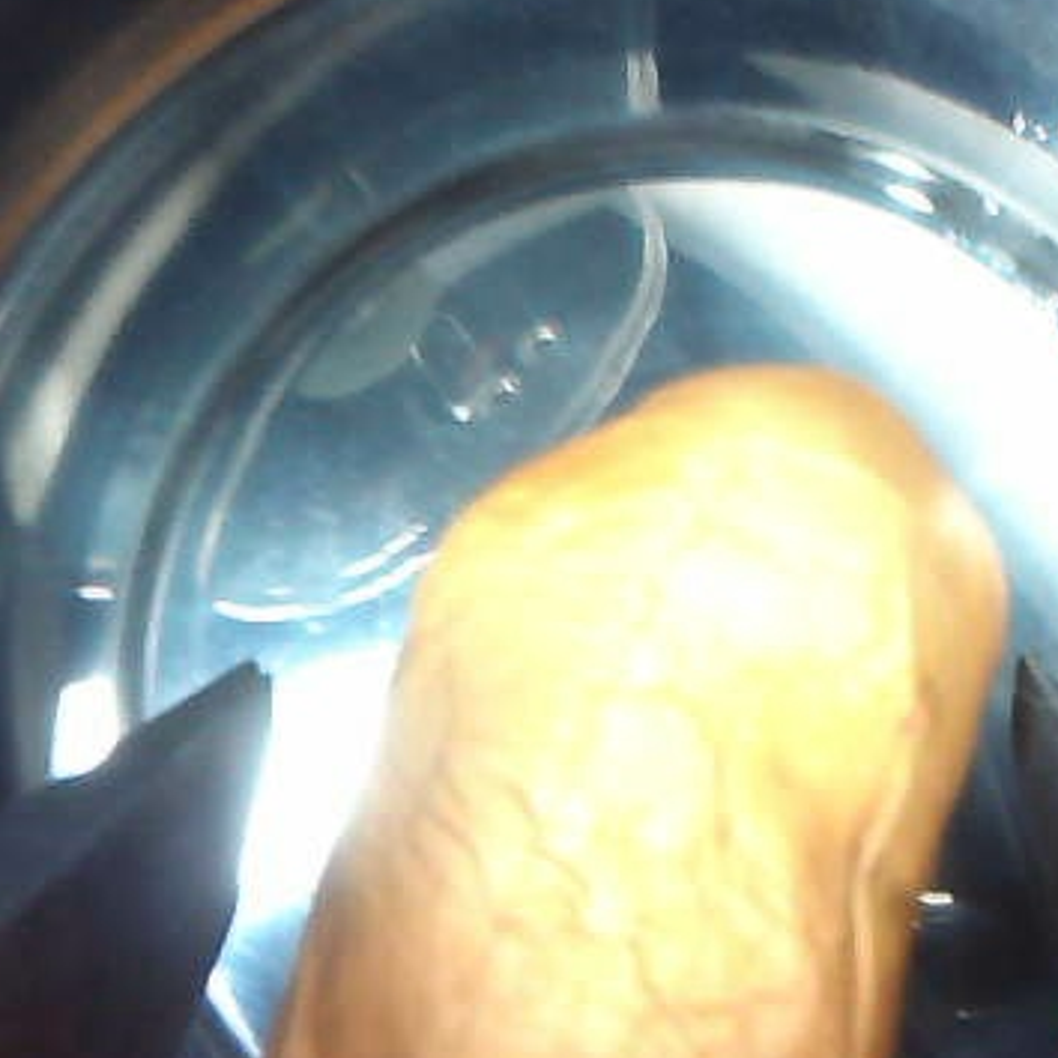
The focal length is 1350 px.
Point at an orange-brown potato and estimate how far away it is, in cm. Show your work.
Position in the image: (629, 868)
Edge pixels: (392, 695), (936, 836)
Size in pixels = sqrt((936 - 392)**2 + (836 - 695)**2) = 562 px
Real size ~ 4.0 cm
Depth = focal length * real size / size in pixels = 1350 * 4.0 / 562 = 9.6 cm
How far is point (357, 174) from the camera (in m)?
0.169
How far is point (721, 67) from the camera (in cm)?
16.4
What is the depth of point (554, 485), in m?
0.102
